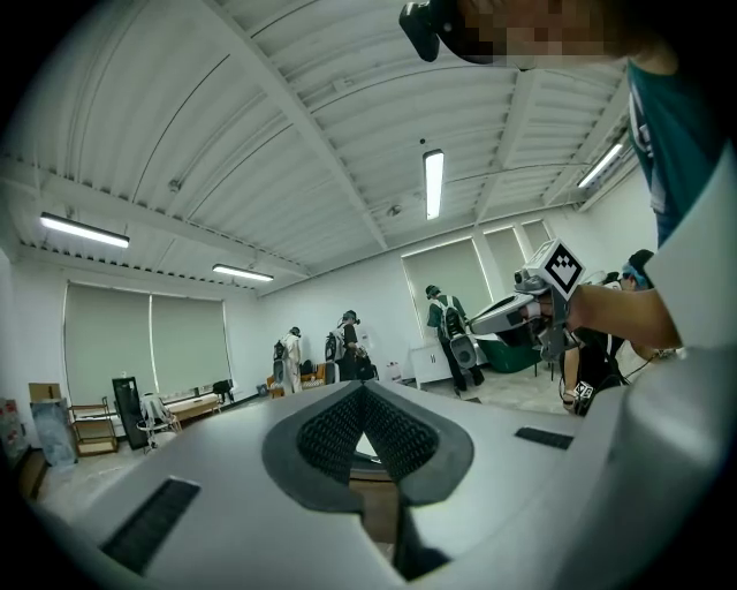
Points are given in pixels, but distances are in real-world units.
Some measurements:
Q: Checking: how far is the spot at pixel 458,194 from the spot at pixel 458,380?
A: Around 3.07 metres.
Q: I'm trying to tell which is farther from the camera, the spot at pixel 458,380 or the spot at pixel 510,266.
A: The spot at pixel 510,266.
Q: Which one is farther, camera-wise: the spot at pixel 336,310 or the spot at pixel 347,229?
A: The spot at pixel 336,310.
